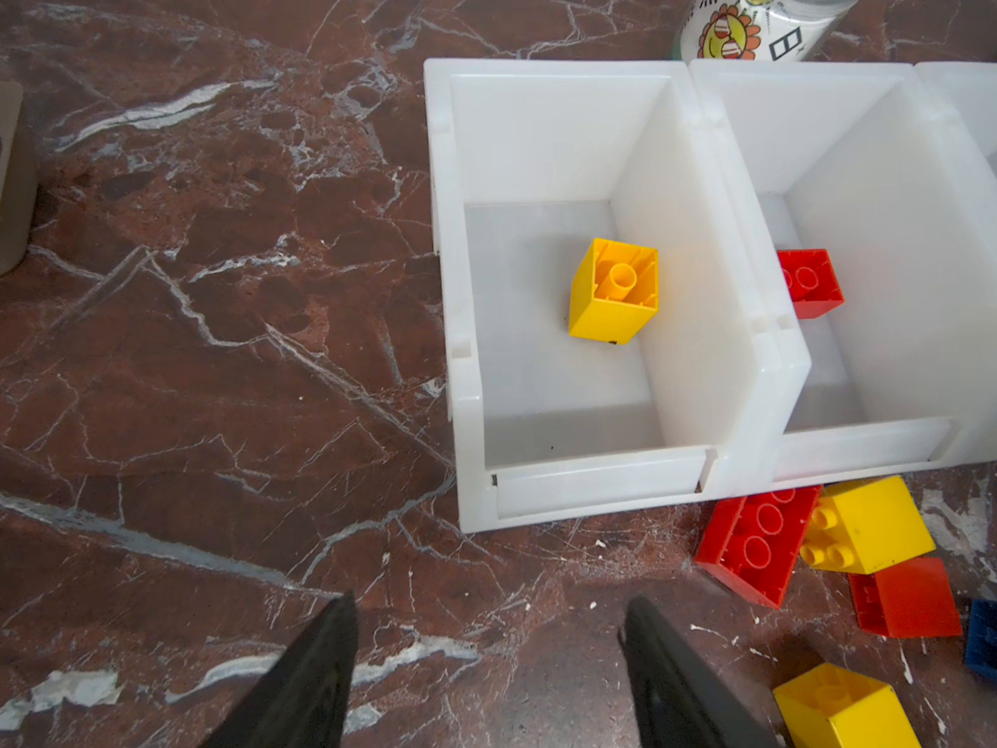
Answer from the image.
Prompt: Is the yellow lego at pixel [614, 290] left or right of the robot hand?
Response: Confirmed: right.

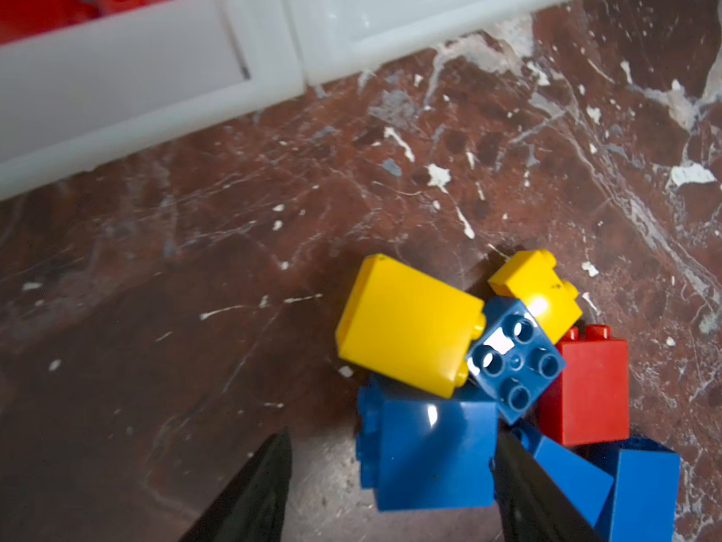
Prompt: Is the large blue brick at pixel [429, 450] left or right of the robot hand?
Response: Confirmed: right.

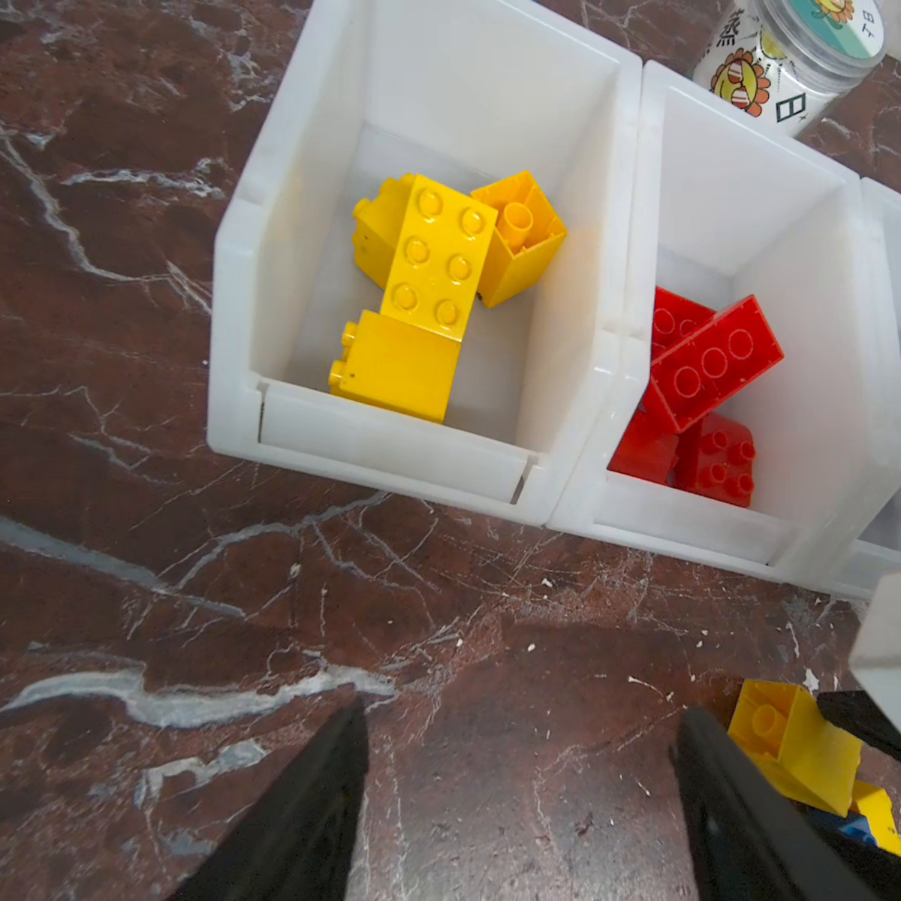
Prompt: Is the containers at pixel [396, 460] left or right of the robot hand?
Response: Confirmed: left.

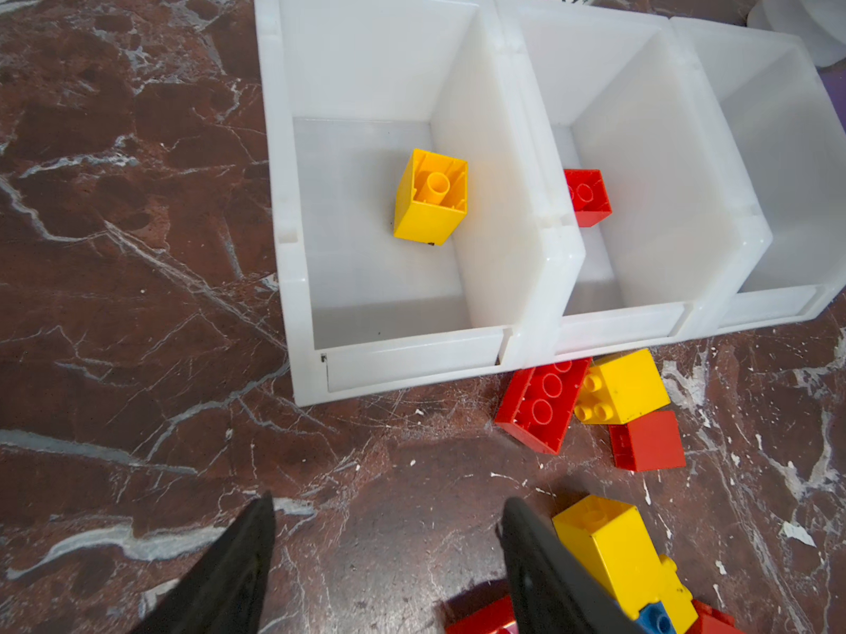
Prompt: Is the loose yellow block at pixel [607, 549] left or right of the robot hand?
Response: Confirmed: right.

